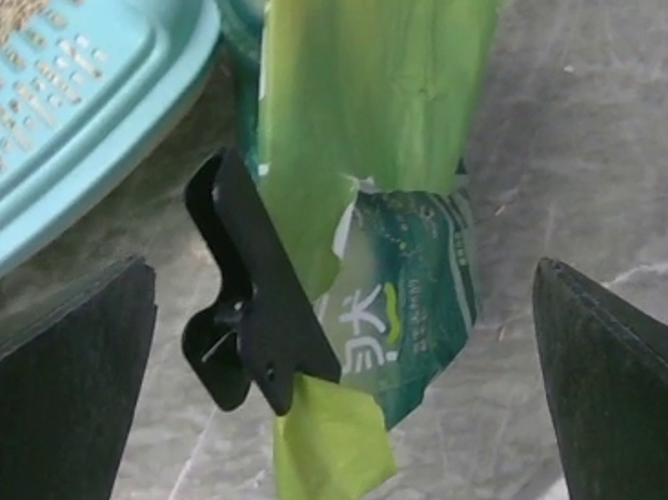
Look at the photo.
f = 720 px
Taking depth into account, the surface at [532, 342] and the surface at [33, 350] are 0.329 m apart.
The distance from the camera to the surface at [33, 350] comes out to 0.100 m.
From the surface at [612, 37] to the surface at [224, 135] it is 0.235 m.
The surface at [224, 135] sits 0.418 m from the camera.
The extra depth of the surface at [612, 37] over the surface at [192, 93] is 0.061 m.
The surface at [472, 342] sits 0.394 m from the camera.
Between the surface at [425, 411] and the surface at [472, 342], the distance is 0.045 m.
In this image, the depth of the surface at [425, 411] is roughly 0.393 m.
